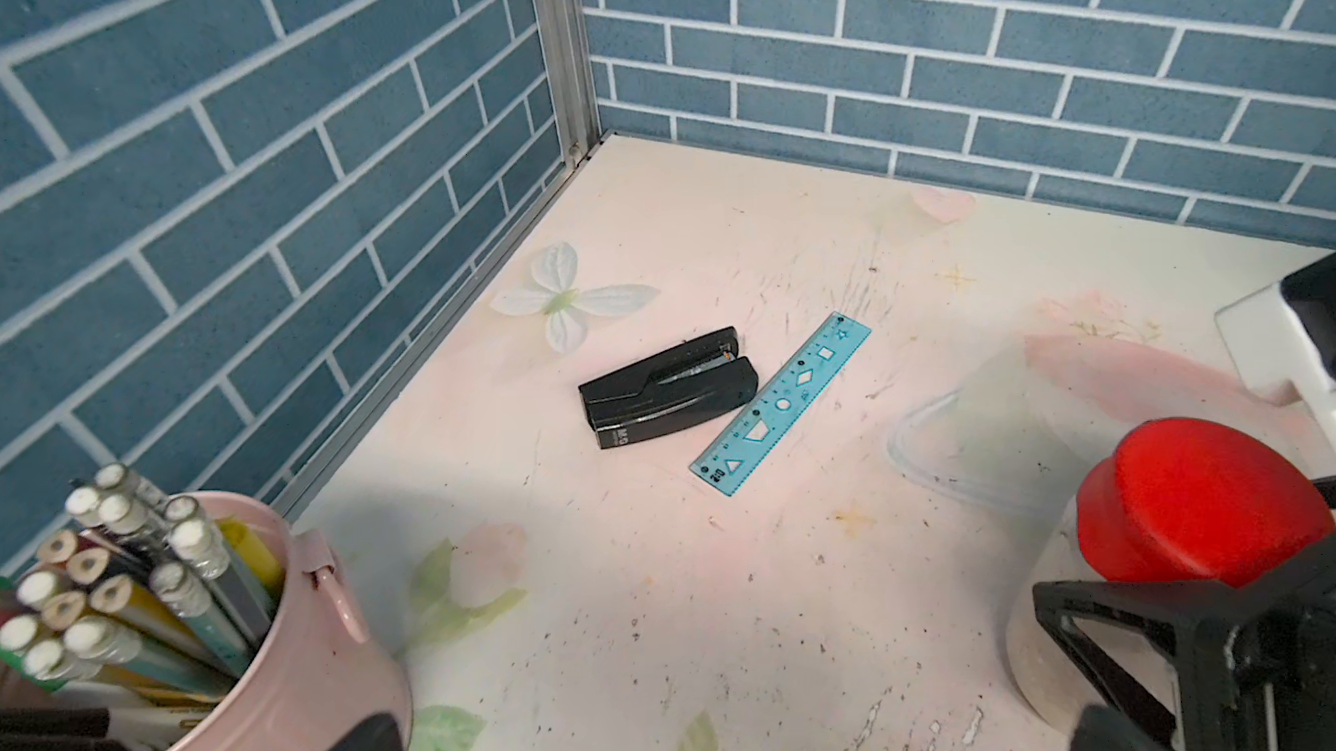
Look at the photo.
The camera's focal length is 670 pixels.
Operator: Suppose the red-capped jar near x=1187, y=513 slid a tiny bit left within the picture. Would its on-screen distance from the black stapler near x=664, y=390 grow?
Robot: no
Operator: Which border of the image, left or right, is nearer to the pink pencil cup near x=295, y=658?
Robot: left
Operator: In a mirrored copy of the camera image, which side of the red-capped jar near x=1187, y=513 would the black stapler near x=664, y=390 appear on: left or right?
Robot: right
Operator: In the camera image, which way does the gripper travel when it goes straight from the blue ruler near x=778, y=408 over to the pink pencil cup near x=295, y=658: left or right?
Robot: left
Operator: First claim: the blue ruler near x=778, y=408 is nearer the camera than the pink pencil cup near x=295, y=658. Second claim: the pink pencil cup near x=295, y=658 is nearer the camera than the blue ruler near x=778, y=408. Which is true, the second claim or the first claim?
Robot: the second claim
Operator: Scanning the photo bottom row first and moving up, which gets encountered later, the red-capped jar near x=1187, y=513 or the black stapler near x=664, y=390?
Robot: the black stapler
